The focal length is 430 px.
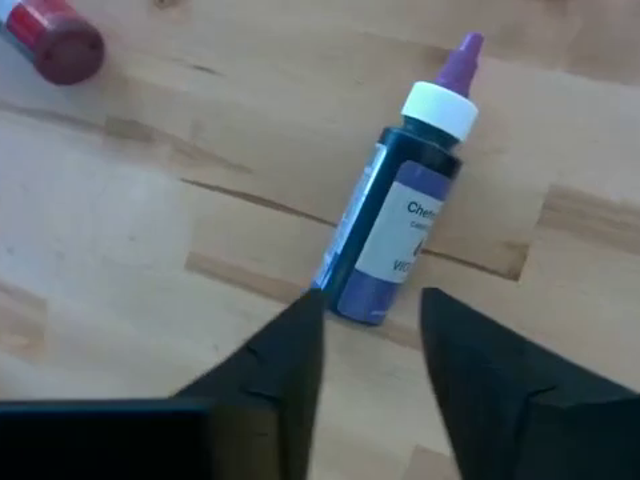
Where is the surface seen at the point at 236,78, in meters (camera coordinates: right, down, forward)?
(-0.041, -0.080, 0.214)

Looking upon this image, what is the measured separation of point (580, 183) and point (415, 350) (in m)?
0.101

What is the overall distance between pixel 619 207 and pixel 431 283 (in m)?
0.082

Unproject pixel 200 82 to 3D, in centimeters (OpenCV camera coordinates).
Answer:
(-6.0, -8.0, 22.1)

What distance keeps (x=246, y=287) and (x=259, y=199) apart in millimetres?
45

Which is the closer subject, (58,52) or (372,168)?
(372,168)

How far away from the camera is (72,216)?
253mm

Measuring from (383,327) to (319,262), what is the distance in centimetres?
4.3

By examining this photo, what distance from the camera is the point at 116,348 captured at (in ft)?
0.829

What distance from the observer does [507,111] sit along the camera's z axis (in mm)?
179

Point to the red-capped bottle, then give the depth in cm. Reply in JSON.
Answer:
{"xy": [43, 27], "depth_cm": 20.5}

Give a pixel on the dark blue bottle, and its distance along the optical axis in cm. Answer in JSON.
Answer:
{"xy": [392, 239], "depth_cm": 16.6}

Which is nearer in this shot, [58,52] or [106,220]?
[58,52]

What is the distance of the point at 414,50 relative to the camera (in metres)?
0.188

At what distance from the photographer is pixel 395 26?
189 mm

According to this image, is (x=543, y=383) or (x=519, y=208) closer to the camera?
(x=543, y=383)

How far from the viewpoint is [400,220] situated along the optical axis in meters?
0.164

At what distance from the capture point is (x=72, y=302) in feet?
0.851

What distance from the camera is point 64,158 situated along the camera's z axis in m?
0.251
